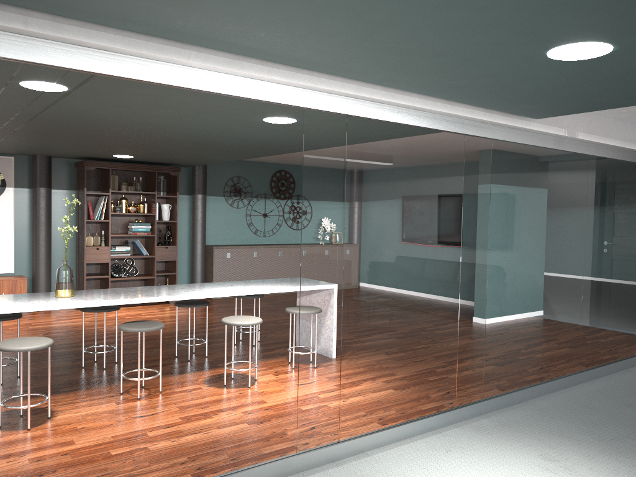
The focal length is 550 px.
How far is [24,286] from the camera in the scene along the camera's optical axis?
6.99 m

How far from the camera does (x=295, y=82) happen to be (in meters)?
2.64

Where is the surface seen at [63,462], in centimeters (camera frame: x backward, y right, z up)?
(-291, -135, -118)

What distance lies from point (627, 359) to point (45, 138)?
5904mm

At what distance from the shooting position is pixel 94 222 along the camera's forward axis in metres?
7.73

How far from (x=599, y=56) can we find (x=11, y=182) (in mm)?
7069

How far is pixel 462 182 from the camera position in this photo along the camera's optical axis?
3548 mm

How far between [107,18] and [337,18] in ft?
2.74

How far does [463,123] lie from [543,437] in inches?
79.2

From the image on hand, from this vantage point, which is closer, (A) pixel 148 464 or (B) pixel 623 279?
(A) pixel 148 464

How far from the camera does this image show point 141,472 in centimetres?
282

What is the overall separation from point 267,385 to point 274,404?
17.3 inches

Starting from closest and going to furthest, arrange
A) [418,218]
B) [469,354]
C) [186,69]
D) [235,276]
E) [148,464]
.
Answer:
1. [186,69]
2. [148,464]
3. [418,218]
4. [469,354]
5. [235,276]

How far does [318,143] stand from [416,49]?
2.50ft

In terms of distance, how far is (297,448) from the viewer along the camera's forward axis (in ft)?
9.44

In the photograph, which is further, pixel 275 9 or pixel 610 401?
pixel 610 401

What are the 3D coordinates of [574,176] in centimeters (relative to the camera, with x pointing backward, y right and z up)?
(-436, 203, 49)

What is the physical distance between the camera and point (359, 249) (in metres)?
3.05

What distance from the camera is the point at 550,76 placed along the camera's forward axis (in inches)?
104

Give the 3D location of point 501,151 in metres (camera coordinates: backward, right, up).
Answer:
(-3.78, 1.26, 0.60)

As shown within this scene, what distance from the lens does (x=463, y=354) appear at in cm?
364

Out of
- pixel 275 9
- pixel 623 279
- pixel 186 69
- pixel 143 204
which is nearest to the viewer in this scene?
pixel 275 9

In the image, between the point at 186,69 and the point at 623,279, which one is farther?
the point at 623,279
